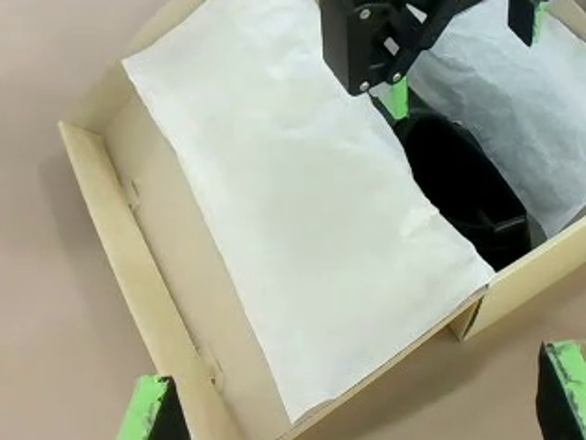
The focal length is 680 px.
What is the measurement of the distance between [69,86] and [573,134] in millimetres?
509

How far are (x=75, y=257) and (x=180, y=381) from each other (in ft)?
0.555

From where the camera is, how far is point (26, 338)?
0.557 metres

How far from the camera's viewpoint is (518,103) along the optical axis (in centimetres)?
43.5

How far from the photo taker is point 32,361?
0.546 meters

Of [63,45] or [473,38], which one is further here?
[63,45]

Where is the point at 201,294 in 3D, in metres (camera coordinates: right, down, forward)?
(-0.074, 0.060, 0.540)

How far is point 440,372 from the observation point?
471 millimetres

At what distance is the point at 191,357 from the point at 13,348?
173mm

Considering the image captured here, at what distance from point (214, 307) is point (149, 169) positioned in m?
0.150

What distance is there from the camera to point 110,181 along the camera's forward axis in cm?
59.7

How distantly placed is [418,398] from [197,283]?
0.650ft

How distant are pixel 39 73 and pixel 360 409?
1.627 ft

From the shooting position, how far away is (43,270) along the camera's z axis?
58.4 cm

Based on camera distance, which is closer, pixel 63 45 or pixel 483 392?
pixel 483 392

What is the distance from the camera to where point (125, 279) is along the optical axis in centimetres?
51.4

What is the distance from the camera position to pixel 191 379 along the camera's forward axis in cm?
49.5

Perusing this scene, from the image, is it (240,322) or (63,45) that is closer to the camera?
(240,322)

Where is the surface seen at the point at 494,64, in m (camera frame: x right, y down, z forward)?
(0.139, -0.107, 0.446)

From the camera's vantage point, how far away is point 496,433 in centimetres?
44.0

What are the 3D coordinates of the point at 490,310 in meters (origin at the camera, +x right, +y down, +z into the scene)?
(0.133, 0.063, 0.443)
